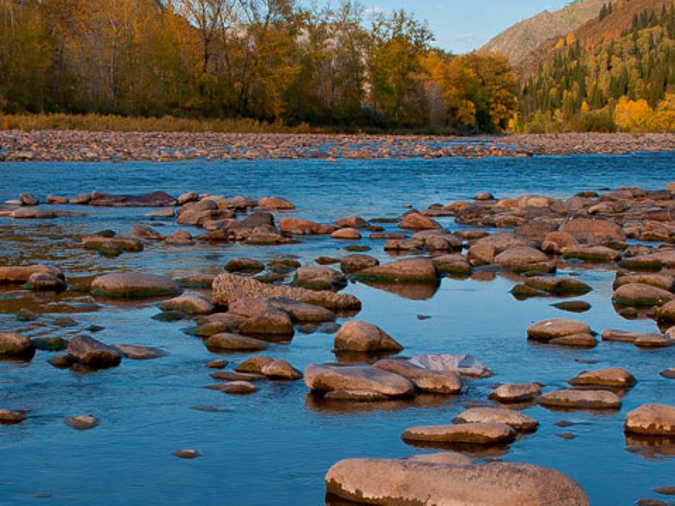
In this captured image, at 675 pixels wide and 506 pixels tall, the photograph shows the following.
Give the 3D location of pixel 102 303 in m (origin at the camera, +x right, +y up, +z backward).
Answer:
(-3.01, -0.65, -13.67)

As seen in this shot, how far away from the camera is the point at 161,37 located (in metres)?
69.5

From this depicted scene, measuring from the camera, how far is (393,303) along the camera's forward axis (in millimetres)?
14321

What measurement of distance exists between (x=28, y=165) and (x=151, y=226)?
56.9 ft

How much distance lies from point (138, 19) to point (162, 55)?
146 inches

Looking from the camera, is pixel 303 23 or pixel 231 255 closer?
pixel 231 255

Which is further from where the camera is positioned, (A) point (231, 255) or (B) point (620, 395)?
(A) point (231, 255)

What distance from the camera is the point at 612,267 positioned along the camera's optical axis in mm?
18148

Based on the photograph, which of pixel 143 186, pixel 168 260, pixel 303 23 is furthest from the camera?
pixel 303 23

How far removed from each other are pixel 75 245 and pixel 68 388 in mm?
9817

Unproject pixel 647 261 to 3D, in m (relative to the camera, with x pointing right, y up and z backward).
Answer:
(4.98, -0.16, -17.53)

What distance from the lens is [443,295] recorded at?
49.5ft

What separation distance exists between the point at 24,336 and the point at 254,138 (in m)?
49.6

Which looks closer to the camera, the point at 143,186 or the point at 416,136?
the point at 143,186

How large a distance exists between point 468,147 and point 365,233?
1643 inches

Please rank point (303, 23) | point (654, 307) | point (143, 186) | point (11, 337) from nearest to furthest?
point (11, 337), point (654, 307), point (143, 186), point (303, 23)

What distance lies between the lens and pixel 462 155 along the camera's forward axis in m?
53.9

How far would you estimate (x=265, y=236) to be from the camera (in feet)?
68.0

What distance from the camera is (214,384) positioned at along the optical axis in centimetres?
962

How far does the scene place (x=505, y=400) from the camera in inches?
355

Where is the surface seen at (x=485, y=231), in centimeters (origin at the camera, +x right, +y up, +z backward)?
(301, 41, -2219)

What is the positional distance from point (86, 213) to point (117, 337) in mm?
13390

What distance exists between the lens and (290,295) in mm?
13288
